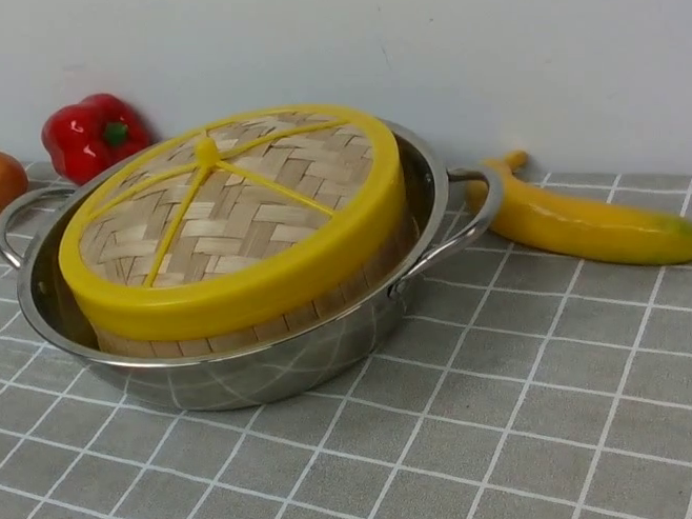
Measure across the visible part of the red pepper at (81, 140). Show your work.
Actual size ≈ 8.0 cm
Edges: (52, 158), (133, 110)
Apparent size = √((133 - 52)² + (158 - 110)²) = 94 px
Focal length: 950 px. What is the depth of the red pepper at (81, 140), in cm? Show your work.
Distance from the camera = focal length × actual size / apparent size = 950 × 8.0 / 94 = 80.9 cm
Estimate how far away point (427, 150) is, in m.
0.624
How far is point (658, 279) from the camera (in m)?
0.583
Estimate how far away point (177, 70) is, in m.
0.777
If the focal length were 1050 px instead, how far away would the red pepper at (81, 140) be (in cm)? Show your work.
Distance from the camera = focal length × actual size / apparent size = 1050 × 8.0 / 94 = 89.4 cm
